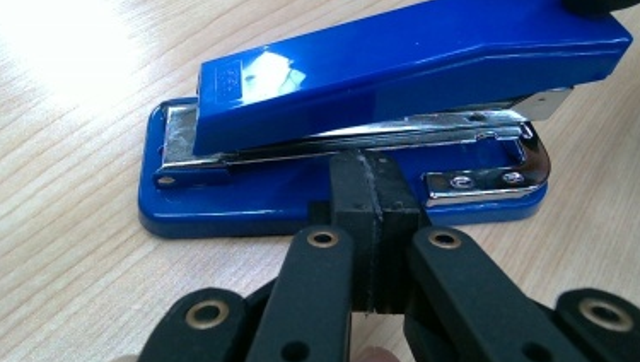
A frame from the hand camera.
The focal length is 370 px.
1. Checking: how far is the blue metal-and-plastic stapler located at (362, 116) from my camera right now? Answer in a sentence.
Measured from the camera, the blue metal-and-plastic stapler located at (362, 116) is 0.090 metres away.
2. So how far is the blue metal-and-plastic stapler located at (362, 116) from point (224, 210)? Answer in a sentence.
The 3D distance between the blue metal-and-plastic stapler located at (362, 116) and point (224, 210) comes to 0.048 metres.
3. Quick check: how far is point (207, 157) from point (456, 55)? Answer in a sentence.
In the real scene, point (207, 157) and point (456, 55) are separated by 0.071 metres, point to point.
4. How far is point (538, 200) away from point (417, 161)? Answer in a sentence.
A straight line from point (538, 200) to point (417, 161) would be 0.043 metres long.
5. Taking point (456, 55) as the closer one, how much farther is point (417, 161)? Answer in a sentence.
The offset in depth of point (417, 161) relative to point (456, 55) is 0.036 metres.
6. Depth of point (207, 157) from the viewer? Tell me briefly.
The camera is separated from point (207, 157) by 0.106 metres.
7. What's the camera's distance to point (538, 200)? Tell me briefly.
Point (538, 200) has a depth from the camera of 0.122 metres.
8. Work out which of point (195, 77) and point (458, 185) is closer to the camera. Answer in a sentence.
Between point (195, 77) and point (458, 185), the lens is nearest to point (458, 185).
